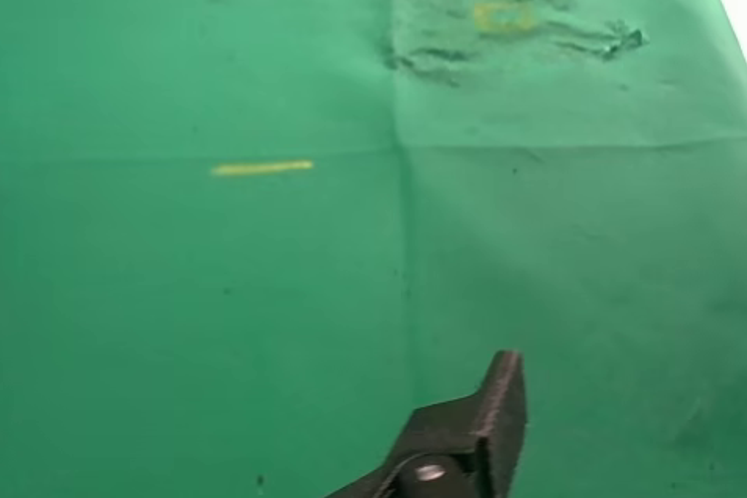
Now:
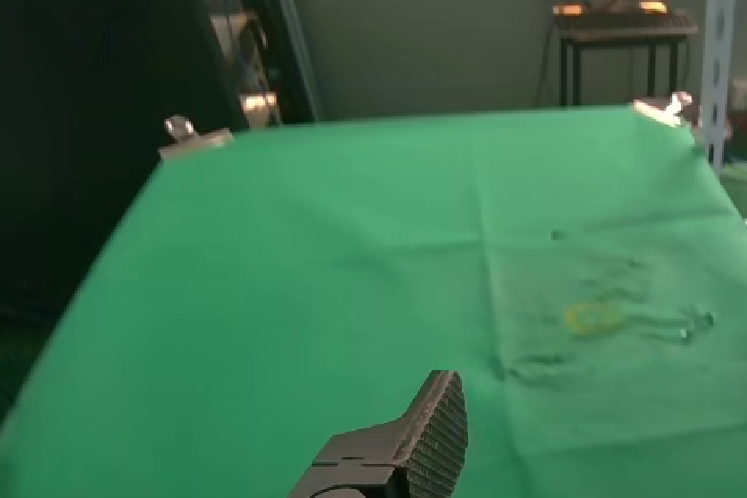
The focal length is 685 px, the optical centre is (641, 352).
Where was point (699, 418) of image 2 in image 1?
[609, 136]
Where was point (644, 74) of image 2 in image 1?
out of view
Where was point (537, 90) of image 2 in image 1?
out of view
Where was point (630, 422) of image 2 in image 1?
[532, 129]
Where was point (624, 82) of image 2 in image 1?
out of view
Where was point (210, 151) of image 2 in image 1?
out of view
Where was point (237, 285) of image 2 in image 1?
out of view
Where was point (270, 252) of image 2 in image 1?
out of view
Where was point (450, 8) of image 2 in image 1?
out of view
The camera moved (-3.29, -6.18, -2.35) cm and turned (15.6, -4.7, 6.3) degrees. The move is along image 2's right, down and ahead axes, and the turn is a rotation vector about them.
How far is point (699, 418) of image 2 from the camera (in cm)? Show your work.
Match in image 1: (609, 136)
Lens distortion: small
With the camera's turn undone = (609, 136) rotated by (-15.6, 4.7, -6.3) degrees = (653, 331)
Parallax in y = 331 - 418 = -87 px
Pixels from centre = 331 - 352 = -21 px
Depth = (focal length × move down - pixels from centre × move ahead) / parallax = (685 × (-6.18) - (-21) × (-2.35)) / (-87) = (-4233.3 - 49.35) / (-87) = -4282.65 / (-87) = 49.2 cm
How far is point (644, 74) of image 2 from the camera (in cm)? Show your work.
Match in image 1: out of view, so can't triangulate
Estimated depth ≈ 246.3 cm
